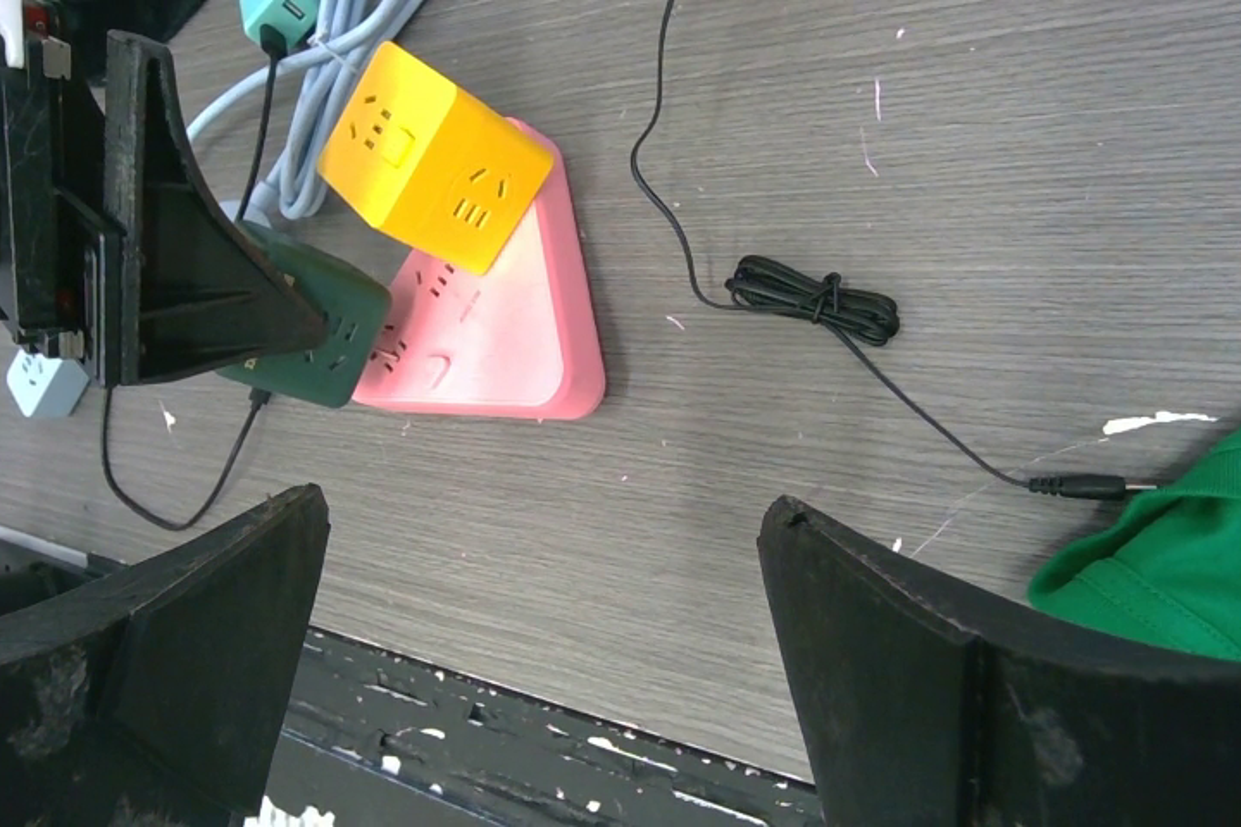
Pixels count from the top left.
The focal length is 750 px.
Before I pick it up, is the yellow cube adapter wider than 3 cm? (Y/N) Y.
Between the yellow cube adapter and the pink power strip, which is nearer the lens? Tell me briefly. The yellow cube adapter is nearer.
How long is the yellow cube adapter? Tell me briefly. Around 8.0 cm, longest side.
